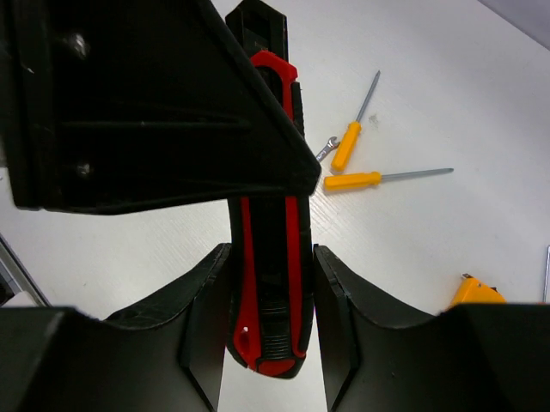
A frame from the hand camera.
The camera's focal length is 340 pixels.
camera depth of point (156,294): 3.5 in
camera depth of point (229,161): 4.0 in
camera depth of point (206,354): 3.6 in
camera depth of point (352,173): 15.9 in
